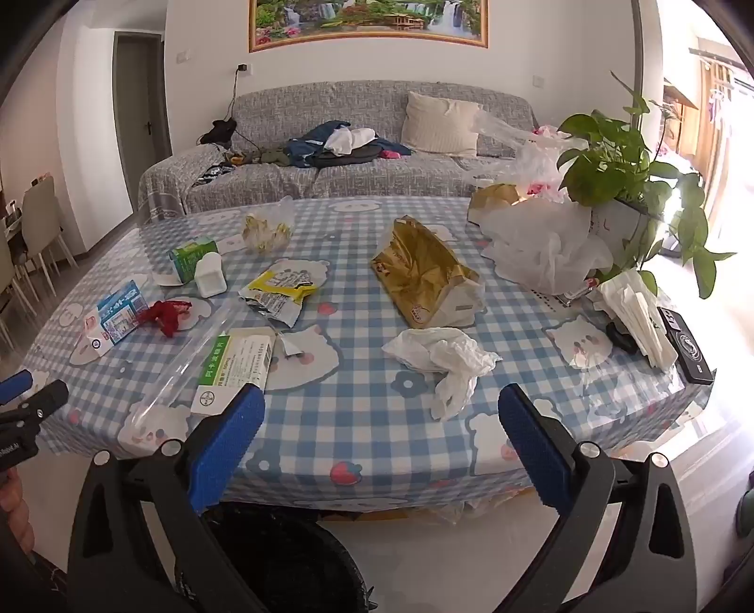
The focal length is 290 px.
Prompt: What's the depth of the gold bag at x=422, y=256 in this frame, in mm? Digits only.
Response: 357

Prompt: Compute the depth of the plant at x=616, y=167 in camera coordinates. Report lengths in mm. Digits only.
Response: 269

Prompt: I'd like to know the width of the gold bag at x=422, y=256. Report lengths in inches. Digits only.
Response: 3.5

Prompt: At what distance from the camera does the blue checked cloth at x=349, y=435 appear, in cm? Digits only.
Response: 21.7

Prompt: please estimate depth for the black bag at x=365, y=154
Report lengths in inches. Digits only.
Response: 46.7

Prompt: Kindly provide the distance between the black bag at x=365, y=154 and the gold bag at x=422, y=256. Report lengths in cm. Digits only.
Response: 104.7

